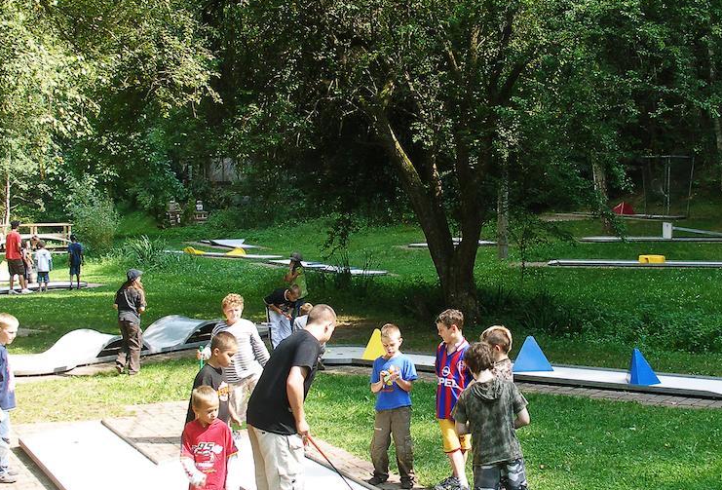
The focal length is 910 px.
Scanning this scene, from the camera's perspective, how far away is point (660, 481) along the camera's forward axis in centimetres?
747

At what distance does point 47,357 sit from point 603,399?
26.7 ft

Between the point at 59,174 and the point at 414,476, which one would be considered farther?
the point at 59,174

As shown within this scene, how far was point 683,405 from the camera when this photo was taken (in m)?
10.8

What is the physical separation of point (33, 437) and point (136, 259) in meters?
23.1

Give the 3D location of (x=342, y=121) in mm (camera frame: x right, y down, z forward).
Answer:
(-329, -2218, 16375)

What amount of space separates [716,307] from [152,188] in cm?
3442

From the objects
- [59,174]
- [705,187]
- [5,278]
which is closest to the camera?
[5,278]

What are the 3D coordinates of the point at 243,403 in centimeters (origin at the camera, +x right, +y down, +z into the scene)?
(-113, 152, 867)

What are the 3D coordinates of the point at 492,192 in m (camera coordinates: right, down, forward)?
(2.53, -1.01, 17.40)

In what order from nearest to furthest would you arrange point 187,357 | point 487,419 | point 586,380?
point 487,419
point 586,380
point 187,357

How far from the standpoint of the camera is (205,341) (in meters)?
15.6

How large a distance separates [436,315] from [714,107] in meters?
6.40

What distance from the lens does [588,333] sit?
54.7 feet

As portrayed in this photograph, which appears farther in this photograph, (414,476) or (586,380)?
(586,380)

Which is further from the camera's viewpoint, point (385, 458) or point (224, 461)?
point (385, 458)

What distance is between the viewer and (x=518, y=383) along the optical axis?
498 inches

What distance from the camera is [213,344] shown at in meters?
7.00

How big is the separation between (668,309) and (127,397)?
11065mm

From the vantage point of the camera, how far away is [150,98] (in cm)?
1690

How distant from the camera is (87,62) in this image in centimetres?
1345

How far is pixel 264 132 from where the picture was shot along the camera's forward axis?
16.1m

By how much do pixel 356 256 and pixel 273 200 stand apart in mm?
13790
